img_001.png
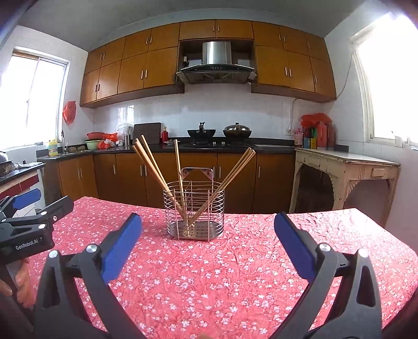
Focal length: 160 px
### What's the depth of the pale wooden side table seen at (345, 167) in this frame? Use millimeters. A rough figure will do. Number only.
646

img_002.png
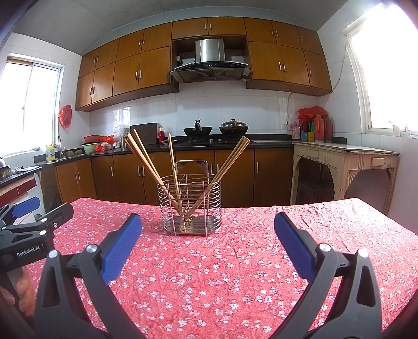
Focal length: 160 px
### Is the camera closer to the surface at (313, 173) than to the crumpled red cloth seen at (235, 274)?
nope

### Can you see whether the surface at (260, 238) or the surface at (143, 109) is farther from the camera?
surface at (143, 109)

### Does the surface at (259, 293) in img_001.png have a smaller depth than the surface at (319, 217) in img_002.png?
yep

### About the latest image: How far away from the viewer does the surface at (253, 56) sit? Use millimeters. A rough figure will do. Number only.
1436

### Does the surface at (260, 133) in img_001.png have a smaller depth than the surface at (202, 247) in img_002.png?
nope

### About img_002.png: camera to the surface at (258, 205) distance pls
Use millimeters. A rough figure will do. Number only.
1585

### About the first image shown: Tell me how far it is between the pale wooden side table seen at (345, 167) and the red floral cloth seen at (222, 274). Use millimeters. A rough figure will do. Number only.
852

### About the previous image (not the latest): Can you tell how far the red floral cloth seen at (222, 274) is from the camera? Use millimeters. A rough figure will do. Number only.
261

